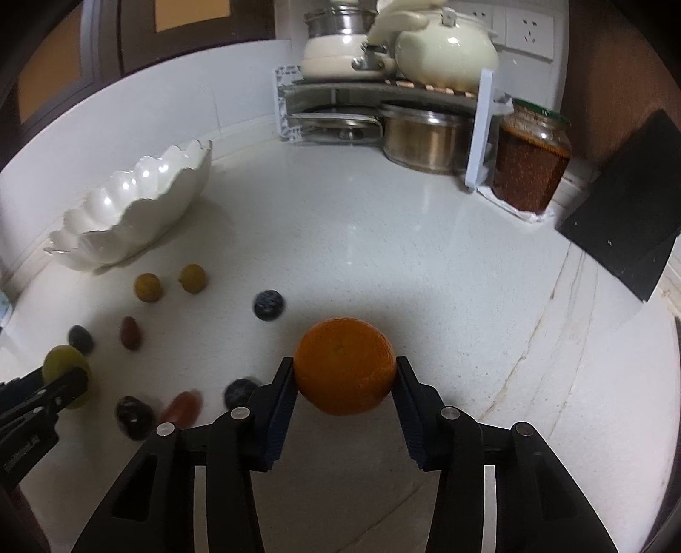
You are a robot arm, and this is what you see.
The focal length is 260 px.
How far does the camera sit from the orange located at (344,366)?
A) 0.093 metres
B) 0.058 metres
A

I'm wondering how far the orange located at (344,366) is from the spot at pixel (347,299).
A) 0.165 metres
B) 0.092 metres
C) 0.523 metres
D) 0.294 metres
B

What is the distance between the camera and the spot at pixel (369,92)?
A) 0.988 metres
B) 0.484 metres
B

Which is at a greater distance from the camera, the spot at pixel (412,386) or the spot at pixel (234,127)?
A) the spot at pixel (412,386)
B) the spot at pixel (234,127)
B

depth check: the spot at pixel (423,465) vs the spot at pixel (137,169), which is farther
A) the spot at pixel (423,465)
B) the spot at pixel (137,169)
B

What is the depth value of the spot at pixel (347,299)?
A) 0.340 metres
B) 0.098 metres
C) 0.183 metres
C

